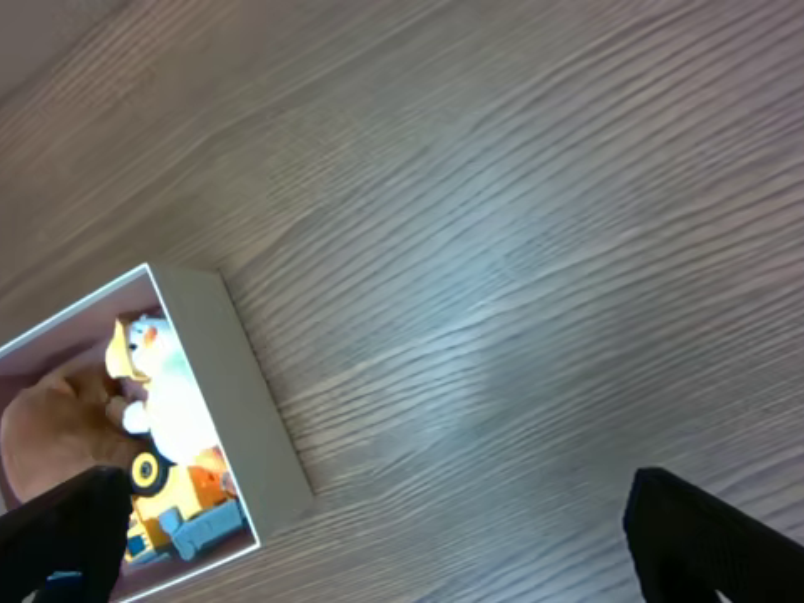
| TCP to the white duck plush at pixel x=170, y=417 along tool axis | 22.8 cm. |
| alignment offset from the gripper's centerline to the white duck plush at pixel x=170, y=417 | Left: 13.6 cm; down: 15.4 cm. |
